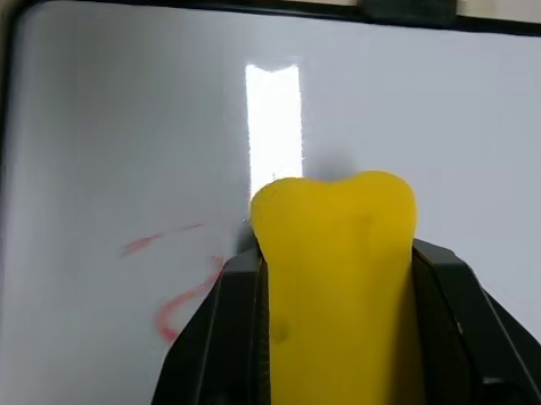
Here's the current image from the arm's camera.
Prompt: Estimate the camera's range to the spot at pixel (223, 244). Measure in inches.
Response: About 4.3 inches.

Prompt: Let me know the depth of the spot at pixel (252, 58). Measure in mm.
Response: Around 121 millimetres.

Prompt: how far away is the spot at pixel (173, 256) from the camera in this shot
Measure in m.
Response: It's roughly 0.107 metres from the lens.

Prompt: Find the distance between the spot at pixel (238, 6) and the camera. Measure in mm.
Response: About 121 millimetres from the camera.

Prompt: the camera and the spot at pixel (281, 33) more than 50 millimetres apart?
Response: Yep

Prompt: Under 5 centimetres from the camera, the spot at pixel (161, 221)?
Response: Nope

